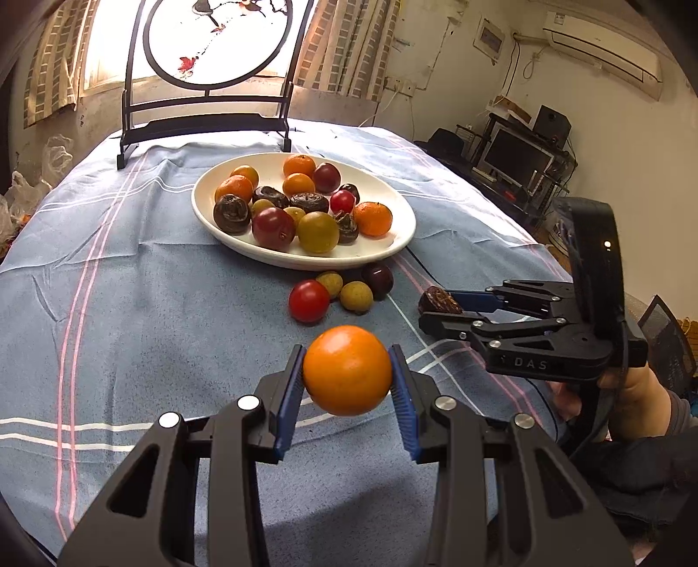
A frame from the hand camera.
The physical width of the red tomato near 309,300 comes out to 2.9 cm.
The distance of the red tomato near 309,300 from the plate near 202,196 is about 17.8 cm.
